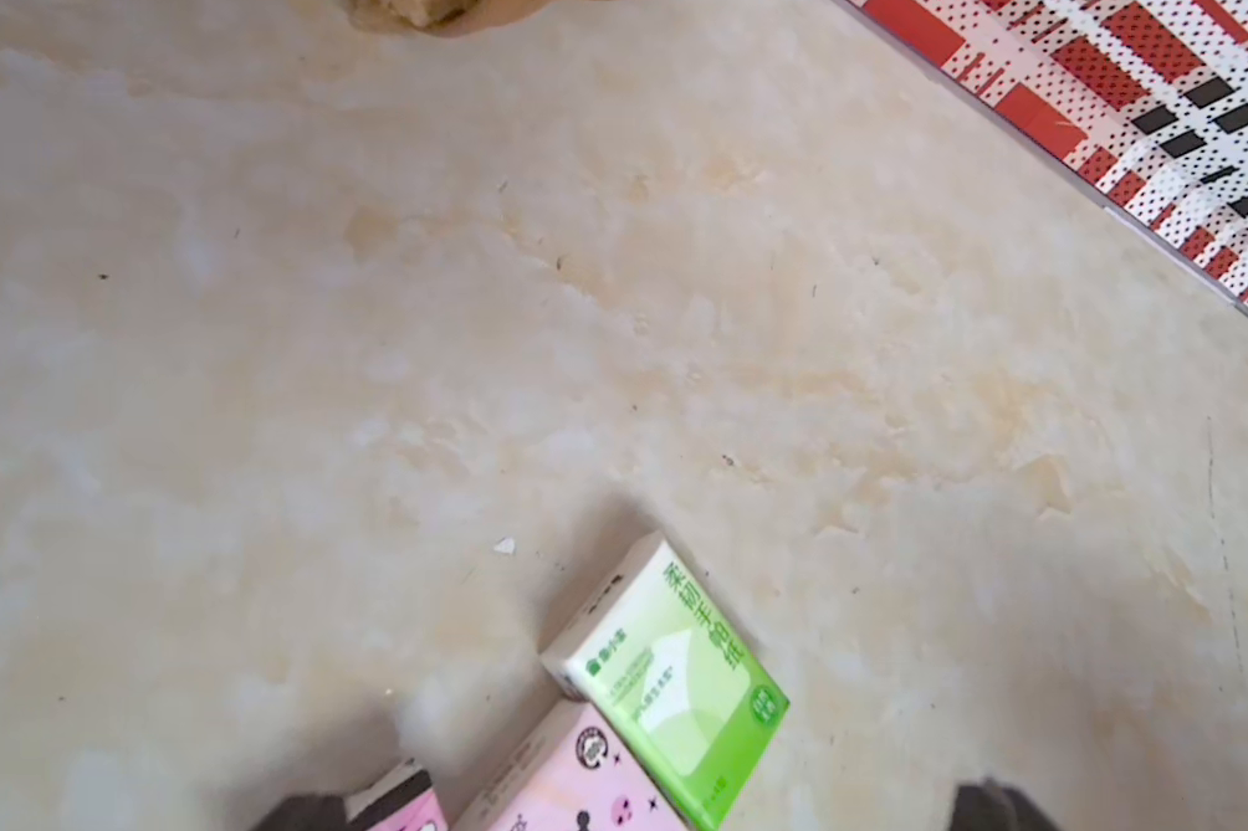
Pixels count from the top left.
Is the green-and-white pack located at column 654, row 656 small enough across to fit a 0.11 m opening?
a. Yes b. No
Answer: a
